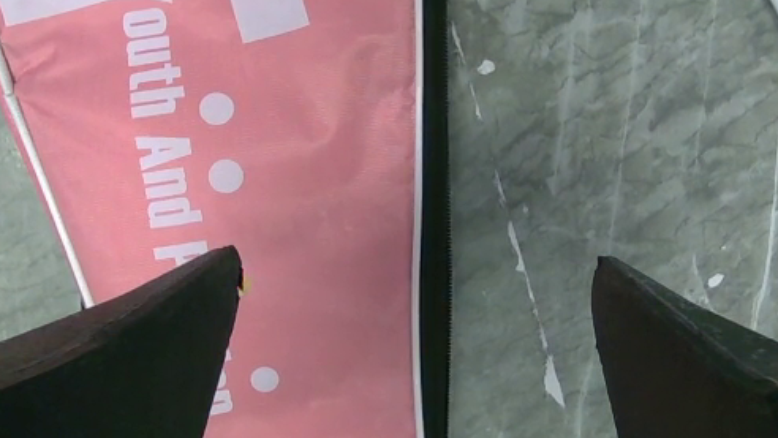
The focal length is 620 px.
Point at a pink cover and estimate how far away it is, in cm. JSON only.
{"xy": [236, 125], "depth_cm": 22.2}
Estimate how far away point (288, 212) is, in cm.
22.8
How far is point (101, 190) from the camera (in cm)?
21.7
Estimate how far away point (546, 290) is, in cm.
26.8
